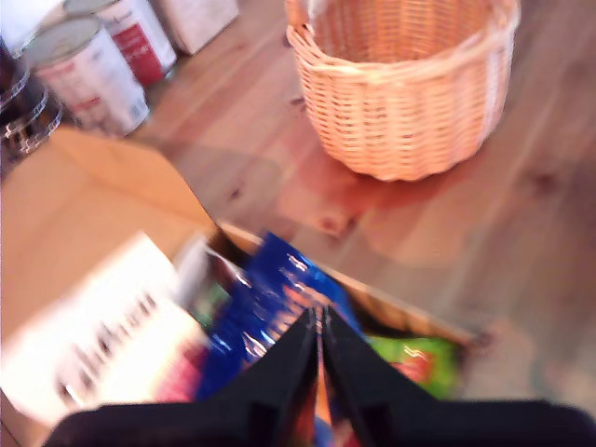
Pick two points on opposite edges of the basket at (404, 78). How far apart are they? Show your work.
Physical size ≈ 16.0 cm
Edges: (304, 90), (507, 90)
Apparent size = 507 - 304 = 203 px
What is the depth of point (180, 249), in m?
0.326
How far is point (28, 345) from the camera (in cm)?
26.2
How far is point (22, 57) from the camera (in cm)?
48.7
